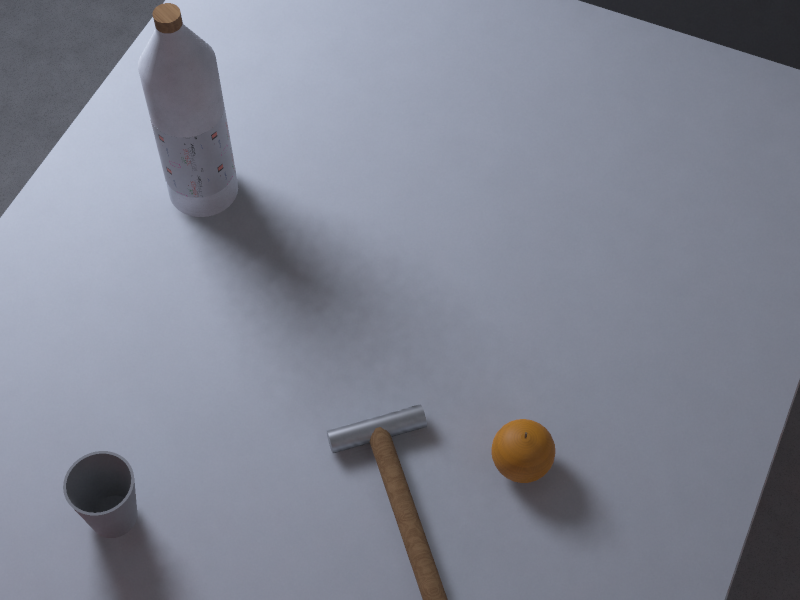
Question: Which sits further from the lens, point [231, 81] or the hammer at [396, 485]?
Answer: point [231, 81]

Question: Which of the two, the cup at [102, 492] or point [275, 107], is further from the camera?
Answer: point [275, 107]

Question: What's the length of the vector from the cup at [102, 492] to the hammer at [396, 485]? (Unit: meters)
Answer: approximately 0.32 meters

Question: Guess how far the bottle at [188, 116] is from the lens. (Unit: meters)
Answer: approximately 1.54 meters

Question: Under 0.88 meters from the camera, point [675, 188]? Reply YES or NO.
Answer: NO

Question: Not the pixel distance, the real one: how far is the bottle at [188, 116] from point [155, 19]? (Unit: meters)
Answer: approximately 0.13 meters

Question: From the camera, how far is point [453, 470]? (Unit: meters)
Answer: approximately 1.51 meters

